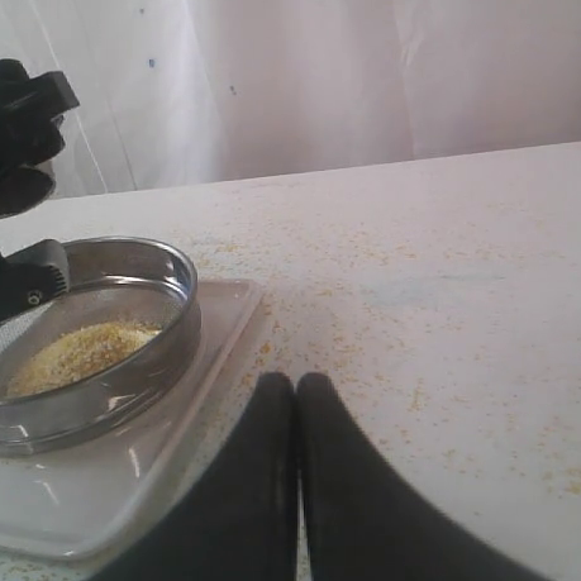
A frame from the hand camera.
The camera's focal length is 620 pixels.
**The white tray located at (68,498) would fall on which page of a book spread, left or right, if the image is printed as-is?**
left

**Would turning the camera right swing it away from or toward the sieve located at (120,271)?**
away from

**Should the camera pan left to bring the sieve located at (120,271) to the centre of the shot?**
yes

